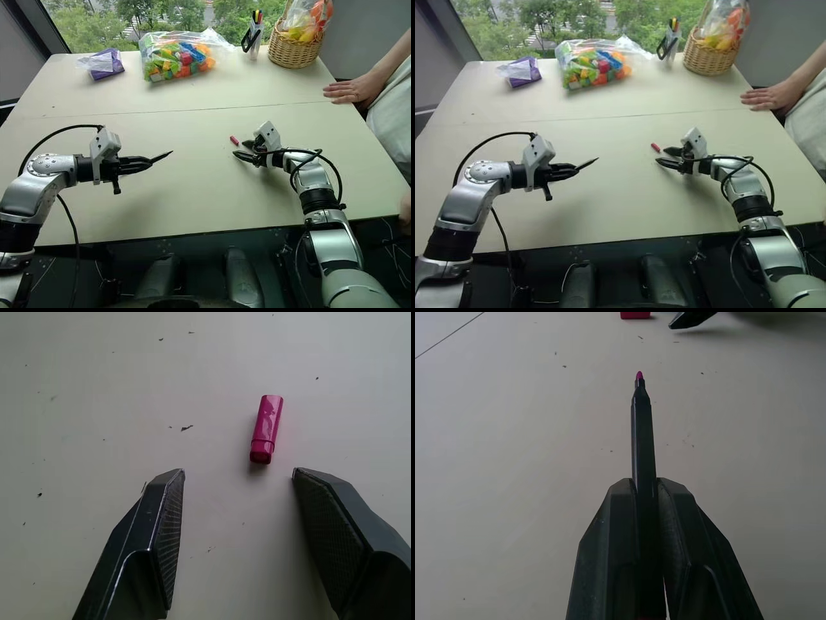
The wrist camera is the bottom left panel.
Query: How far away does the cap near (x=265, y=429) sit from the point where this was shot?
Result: About 10.3 cm.
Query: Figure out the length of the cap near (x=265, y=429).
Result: About 3.1 cm.
